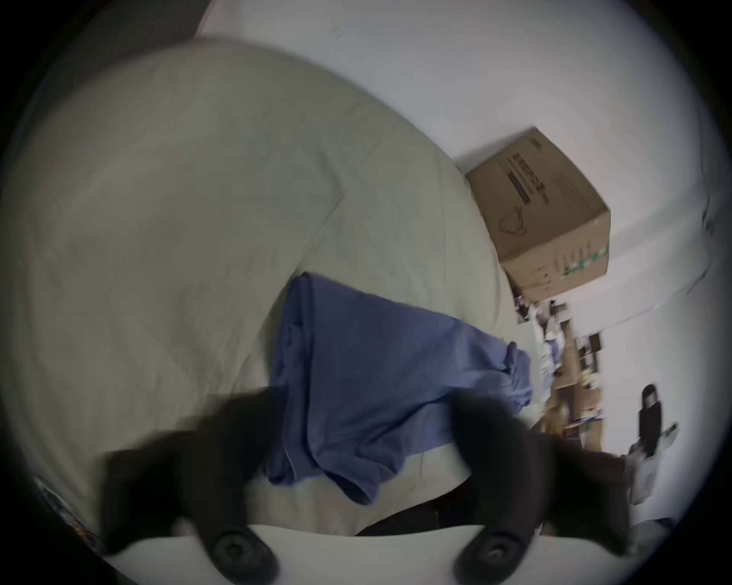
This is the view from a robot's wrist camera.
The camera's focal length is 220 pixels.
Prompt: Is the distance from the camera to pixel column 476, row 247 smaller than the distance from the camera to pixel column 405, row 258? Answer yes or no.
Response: No.

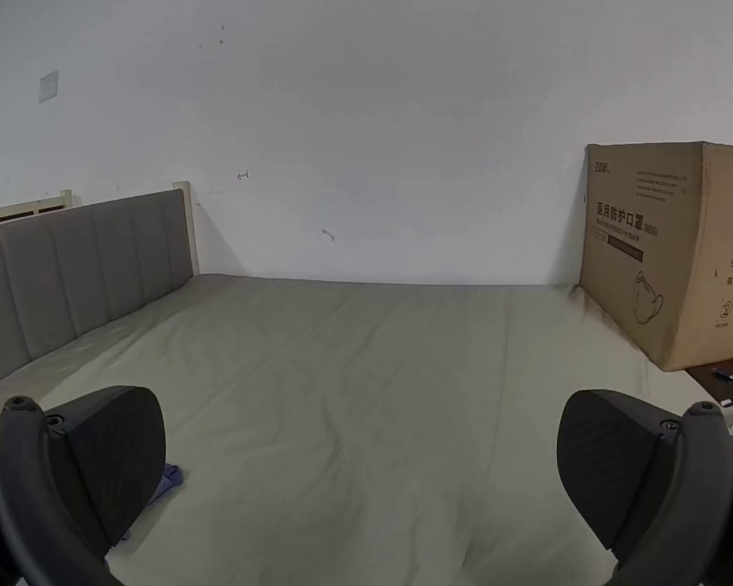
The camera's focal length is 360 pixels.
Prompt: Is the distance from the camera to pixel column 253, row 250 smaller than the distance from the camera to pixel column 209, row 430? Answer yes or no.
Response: No.

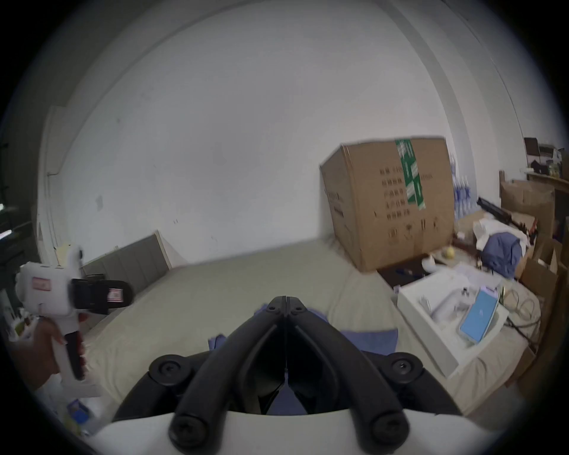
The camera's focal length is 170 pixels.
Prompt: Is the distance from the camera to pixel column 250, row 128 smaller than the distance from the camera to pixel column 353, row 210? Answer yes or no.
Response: No.

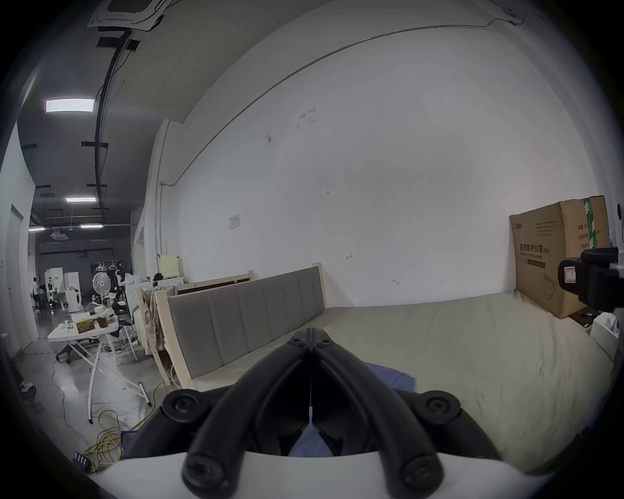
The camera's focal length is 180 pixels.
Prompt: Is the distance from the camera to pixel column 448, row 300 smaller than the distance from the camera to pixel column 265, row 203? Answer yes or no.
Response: Yes.

